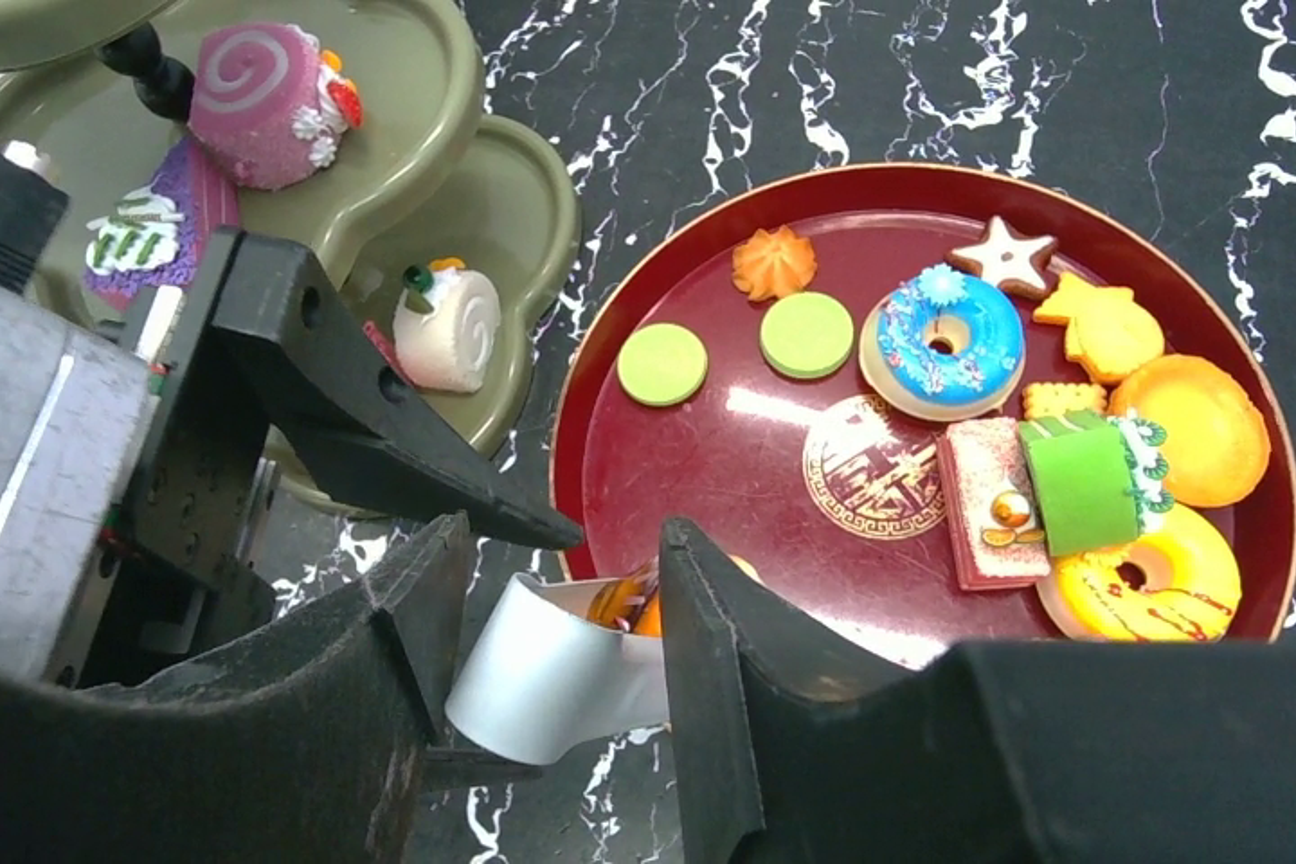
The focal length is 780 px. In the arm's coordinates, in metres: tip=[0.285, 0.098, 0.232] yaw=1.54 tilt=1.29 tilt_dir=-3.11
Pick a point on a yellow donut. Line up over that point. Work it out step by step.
Yellow donut: at (1178, 611)
Where the gripper would land: (684, 670)
Offset right in the image: about 0.187 m
Offset up in the image: about 0.011 m
Image right, in the arm's axes = (cos(yaw), sin(yaw)) = (cos(1.54), sin(1.54)) = (0.031, 1.000)
Image up, in the arm's axes = (-sin(yaw), cos(yaw)) = (-1.000, 0.031)
Move = offset right * image right + offset up * image up = 0.187 * (0.031, 1.000) + 0.011 * (-1.000, 0.031) = (-0.005, 0.187) m
Goal = tip + move = (0.285, 0.098) + (-0.005, 0.187) = (0.280, 0.285) m
Length of the move = sqrt((-0.005)^2 + 0.187^2) = 0.187 m
Lined up before moving (within 0.02 m)? 0.187 >= 0.02, so no
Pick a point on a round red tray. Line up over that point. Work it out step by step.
Round red tray: at (780, 458)
Where the gripper would land: (684, 670)
Offset right in the image: about 0.051 m
Offset up in the image: about 0.096 m
Image right, in the arm's axes = (cos(yaw), sin(yaw)) = (cos(1.54), sin(1.54)) = (0.031, 1.000)
Image up, in the arm's axes = (-sin(yaw), cos(yaw)) = (-1.000, 0.031)
Move = offset right * image right + offset up * image up = 0.051 * (0.031, 1.000) + 0.096 * (-1.000, 0.031) = (-0.094, 0.054) m
Goal = tip + move = (0.285, 0.098) + (-0.094, 0.054) = (0.191, 0.152) m
Length of the move = sqrt((-0.094)^2 + 0.054^2) = 0.108 m
Lined up before moving (within 0.02 m)? 0.108 >= 0.02, so no
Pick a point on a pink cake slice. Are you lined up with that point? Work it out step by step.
Pink cake slice: at (981, 463)
Where the gripper would land: (684, 670)
Offset right in the image: about 0.129 m
Offset up in the image: about 0.072 m
Image right, in the arm's axes = (cos(yaw), sin(yaw)) = (cos(1.54), sin(1.54)) = (0.031, 1.000)
Image up, in the arm's axes = (-sin(yaw), cos(yaw)) = (-1.000, 0.031)
Move = offset right * image right + offset up * image up = 0.129 * (0.031, 1.000) + 0.072 * (-1.000, 0.031) = (-0.068, 0.131) m
Goal = tip + move = (0.285, 0.098) + (-0.068, 0.131) = (0.217, 0.229) m
Length of the move = sqrt((-0.068)^2 + 0.131^2) = 0.148 m
Lined up (within 0.02 m)? 0.148 >= 0.02, so no
